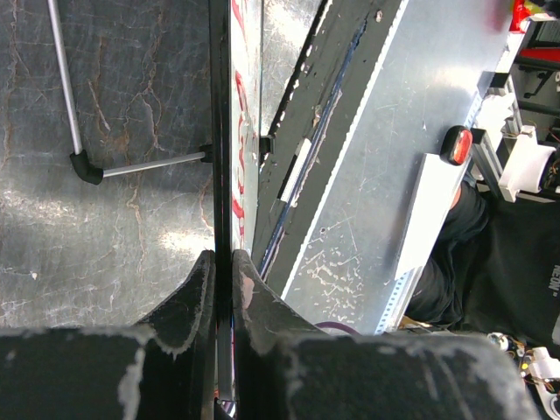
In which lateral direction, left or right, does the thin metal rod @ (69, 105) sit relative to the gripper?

left

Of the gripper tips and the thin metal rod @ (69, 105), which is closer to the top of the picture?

the thin metal rod @ (69, 105)

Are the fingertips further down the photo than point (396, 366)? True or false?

false

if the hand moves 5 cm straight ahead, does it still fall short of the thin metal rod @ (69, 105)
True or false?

true

